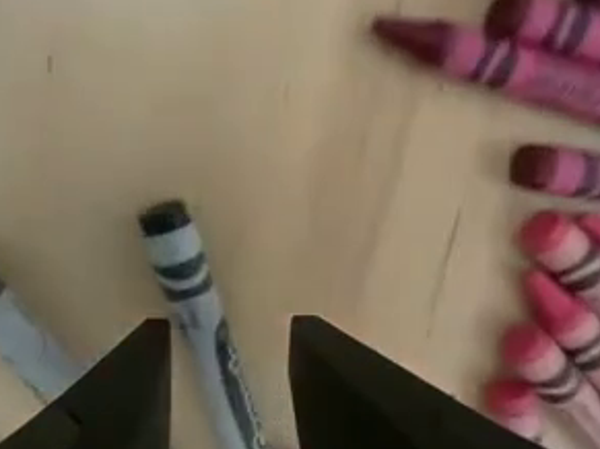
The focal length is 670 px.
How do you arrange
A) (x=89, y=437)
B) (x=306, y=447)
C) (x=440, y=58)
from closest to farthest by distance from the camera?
1. (x=89, y=437)
2. (x=306, y=447)
3. (x=440, y=58)

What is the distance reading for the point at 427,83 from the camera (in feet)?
0.402

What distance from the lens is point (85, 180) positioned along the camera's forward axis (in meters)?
0.108

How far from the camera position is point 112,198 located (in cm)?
11.0

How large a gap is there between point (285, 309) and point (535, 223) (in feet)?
0.159

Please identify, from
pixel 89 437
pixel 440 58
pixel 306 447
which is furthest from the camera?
pixel 440 58

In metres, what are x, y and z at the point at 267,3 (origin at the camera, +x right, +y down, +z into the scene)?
(-0.006, -0.037, 0.112)

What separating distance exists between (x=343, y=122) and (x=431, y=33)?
0.80 inches

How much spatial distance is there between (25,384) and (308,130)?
6.6 centimetres

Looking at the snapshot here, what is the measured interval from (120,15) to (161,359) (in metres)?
0.056

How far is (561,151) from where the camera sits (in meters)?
0.128

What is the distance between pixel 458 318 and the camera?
134mm

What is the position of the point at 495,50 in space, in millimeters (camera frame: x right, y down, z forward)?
(32, -29, 119)

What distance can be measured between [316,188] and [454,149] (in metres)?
0.026

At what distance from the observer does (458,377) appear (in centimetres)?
13.6

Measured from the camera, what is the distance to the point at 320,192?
12.1 centimetres

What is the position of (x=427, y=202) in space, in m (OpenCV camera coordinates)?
(0.022, -0.004, 0.127)

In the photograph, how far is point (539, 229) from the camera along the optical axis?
0.430ft

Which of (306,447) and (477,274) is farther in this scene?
(477,274)

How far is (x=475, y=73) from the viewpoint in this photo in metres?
0.119

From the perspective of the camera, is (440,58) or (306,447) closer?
(306,447)

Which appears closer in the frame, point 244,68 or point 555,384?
point 244,68
